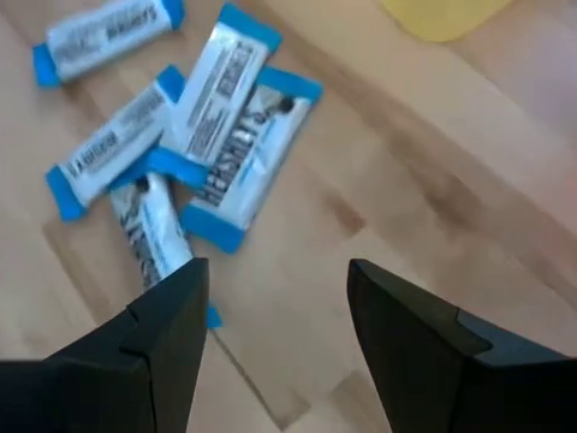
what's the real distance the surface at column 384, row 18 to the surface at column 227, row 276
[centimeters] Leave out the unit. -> 15.1
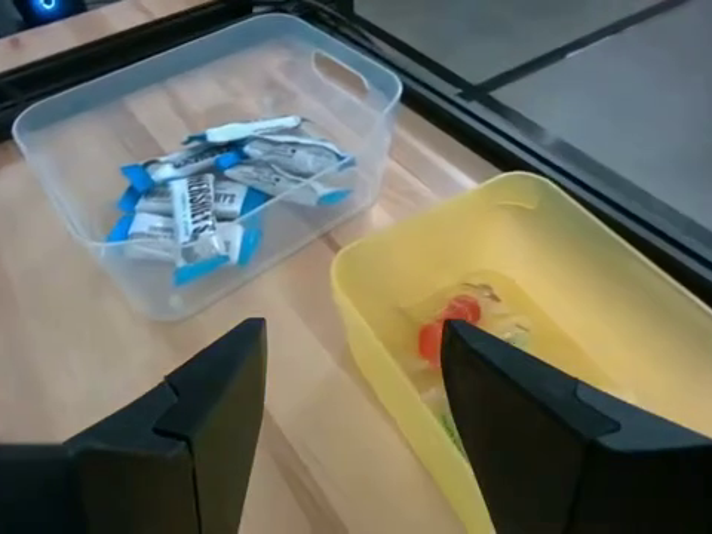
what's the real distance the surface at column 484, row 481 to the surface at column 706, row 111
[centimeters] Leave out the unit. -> 219.0
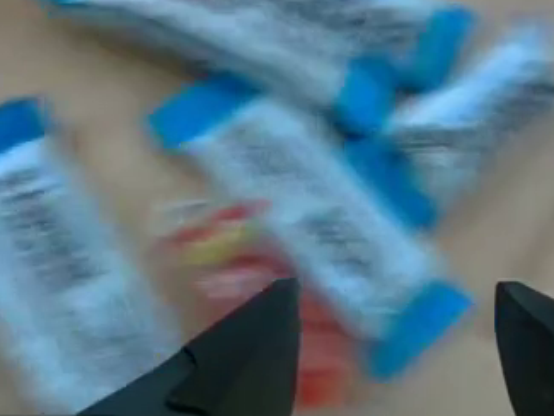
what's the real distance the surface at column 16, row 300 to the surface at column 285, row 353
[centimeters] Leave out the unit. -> 6.7
